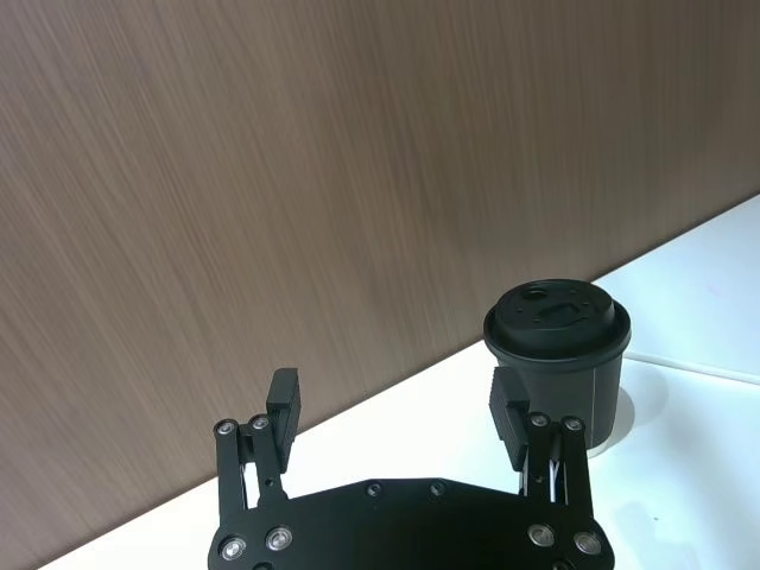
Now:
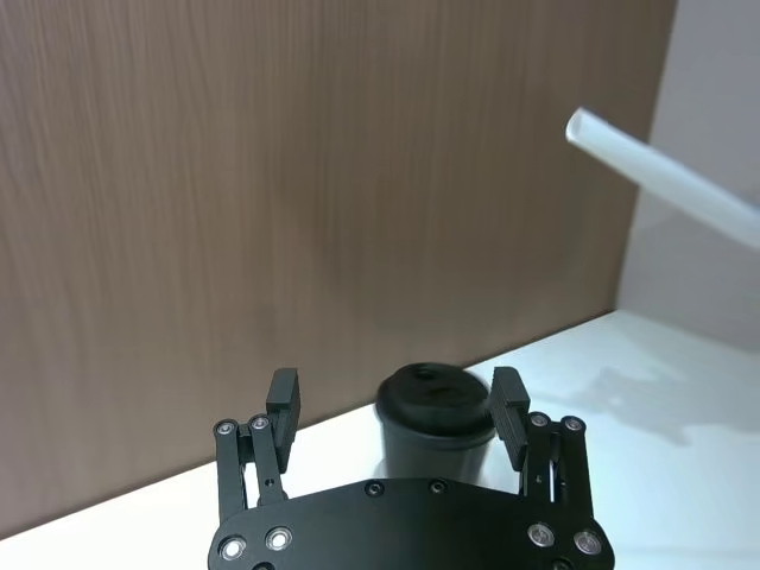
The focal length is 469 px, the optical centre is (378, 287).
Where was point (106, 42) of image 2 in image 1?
[144, 33]
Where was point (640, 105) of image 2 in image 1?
out of view
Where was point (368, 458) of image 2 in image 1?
hidden
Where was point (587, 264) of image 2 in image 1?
[745, 124]
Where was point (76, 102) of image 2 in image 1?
[136, 101]
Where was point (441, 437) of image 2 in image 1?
[558, 359]
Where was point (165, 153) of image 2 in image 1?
[226, 127]
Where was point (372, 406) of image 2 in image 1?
hidden
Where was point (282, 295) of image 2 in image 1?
[375, 239]
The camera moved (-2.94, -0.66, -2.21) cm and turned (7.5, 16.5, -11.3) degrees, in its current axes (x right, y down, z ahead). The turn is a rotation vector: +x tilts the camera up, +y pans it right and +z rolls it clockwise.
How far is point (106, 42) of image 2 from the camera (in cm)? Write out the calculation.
In image 1: (144, 33)
Lens distortion: small
With the camera's turn undone = (144, 33) rotated by (-7.5, -16.5, 11.3) degrees = (30, 10)
Disparity in x = 30 - 106 = -76 px
Pixels from centre = 30 - 378 = -348 px
Depth = (focal length · move right - pixels from centre · move ahead) / disparity = (469 · (-2.94) - (-348) · (-2.21)) / (-76) = (-1378.86 - 769.08) / (-76) = -2147.94 / (-76) = 28.3 cm
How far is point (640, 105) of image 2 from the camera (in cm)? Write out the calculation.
In image 1: out of view, so can't triangulate
Depth ≈ 66.7 cm
